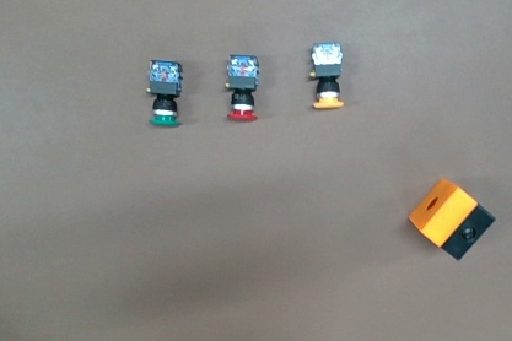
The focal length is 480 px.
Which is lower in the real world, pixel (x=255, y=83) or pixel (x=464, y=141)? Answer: Pixel (x=464, y=141) is lower.
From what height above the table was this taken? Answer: The camera is at 63.3cm.
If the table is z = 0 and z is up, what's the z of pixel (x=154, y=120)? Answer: It's 2.5cm up.
